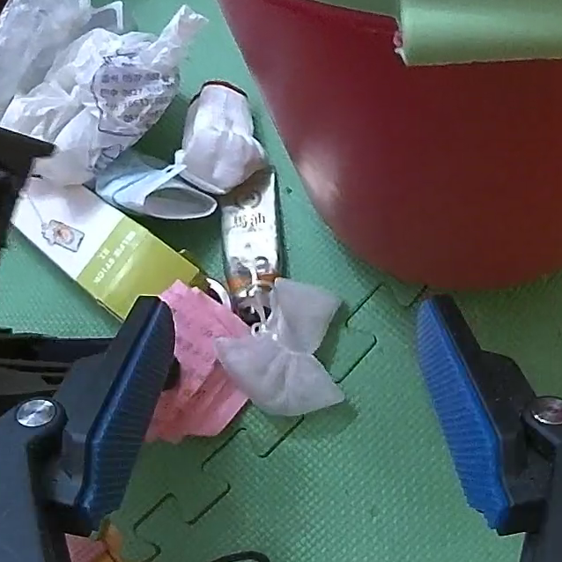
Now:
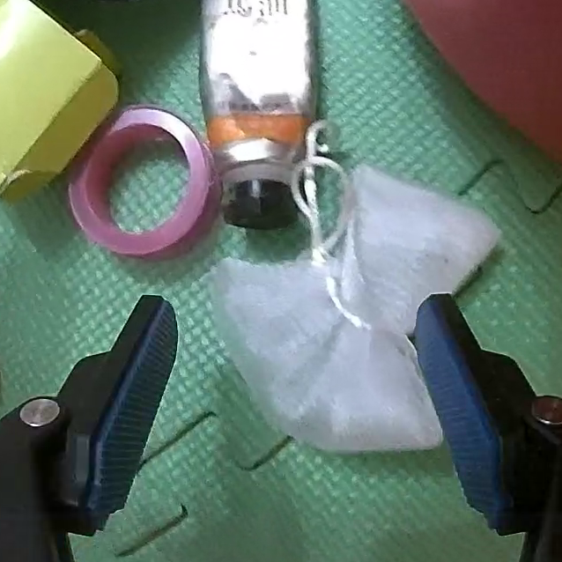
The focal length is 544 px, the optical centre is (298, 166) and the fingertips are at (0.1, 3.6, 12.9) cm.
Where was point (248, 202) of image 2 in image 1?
[250, 316]
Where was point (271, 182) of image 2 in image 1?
[261, 307]
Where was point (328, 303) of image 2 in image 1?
[279, 349]
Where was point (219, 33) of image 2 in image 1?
[231, 237]
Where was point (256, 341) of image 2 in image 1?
[247, 379]
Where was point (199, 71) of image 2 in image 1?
[223, 257]
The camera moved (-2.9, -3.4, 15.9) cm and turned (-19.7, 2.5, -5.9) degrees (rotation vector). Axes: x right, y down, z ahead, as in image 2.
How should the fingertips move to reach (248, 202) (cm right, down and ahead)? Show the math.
Match in image 1: (250, 316)
Lens distortion: too large to triangulate
Depth ≈ 15.5 cm
Right of the camera = (x − centre x) × depth ÷ focal length = (248 − 298) × 15.5 ÷ 544 = -1.4 cm
Down from the camera = (y − centre y) × depth ÷ focal length = (202 − 166) × 15.5 ÷ 544 = 1.0 cm
From the fingertips = (right, down, depth) − fingertips = (-1.4, 1.0, 15.5) − (0.1, 3.6, 12.9) = (-1.5, -2.6, 2.6) cm
If I closed now, would that point be between the fingertips? no
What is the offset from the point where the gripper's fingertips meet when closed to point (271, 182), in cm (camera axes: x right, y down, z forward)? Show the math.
Match in image 1: (261, 307)
Lens distortion: too large to triangulate
Depth ≈ 15.5 cm
Right of the camera = (x − centre x) × depth ÷ focal length = (271 − 298) × 15.5 ÷ 544 = -0.8 cm
Down from the camera = (y − centre y) × depth ÷ focal length = (182 − 166) × 15.5 ÷ 544 = 0.5 cm
From the fingertips = (right, down, depth) − fingertips = (-0.8, 0.5, 15.5) − (0.1, 3.6, 12.9) = (-0.9, -3.1, 2.6) cm
If I closed now, would that point be between the fingertips? no
